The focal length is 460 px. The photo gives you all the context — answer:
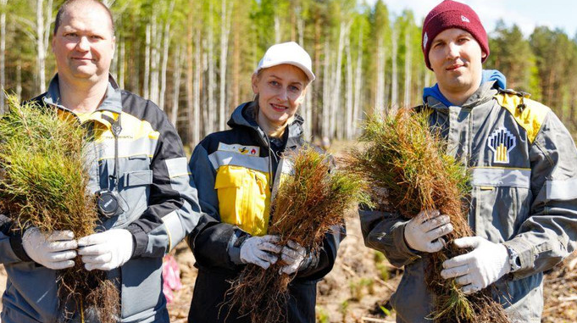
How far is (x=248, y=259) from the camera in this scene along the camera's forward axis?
7.94 ft

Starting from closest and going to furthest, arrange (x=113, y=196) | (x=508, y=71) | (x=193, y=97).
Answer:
(x=113, y=196), (x=193, y=97), (x=508, y=71)

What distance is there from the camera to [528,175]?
8.11ft

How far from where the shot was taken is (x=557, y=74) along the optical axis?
47825mm

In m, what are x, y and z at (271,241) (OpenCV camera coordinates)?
(-0.09, 0.42, 2.43)

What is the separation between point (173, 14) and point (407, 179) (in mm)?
25119

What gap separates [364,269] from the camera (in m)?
6.69

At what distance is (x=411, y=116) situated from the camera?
2.57m

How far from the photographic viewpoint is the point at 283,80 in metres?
2.79

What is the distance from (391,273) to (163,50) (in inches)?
921

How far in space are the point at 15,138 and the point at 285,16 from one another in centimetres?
2990

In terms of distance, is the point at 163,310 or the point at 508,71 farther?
the point at 508,71

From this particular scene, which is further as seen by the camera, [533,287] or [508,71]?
[508,71]

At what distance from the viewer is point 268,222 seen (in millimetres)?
2702

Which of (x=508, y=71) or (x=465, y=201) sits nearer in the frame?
(x=465, y=201)

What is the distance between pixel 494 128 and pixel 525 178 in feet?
1.02

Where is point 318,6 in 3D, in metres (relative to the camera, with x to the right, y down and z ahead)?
(2.04, -10.69, 31.48)

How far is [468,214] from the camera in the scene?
249 cm

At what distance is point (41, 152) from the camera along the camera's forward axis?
7.34ft

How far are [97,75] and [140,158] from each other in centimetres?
52

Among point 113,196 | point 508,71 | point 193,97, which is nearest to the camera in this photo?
point 113,196

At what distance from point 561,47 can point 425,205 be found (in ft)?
177

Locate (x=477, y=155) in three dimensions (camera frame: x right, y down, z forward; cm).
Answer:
(103, -3, 252)
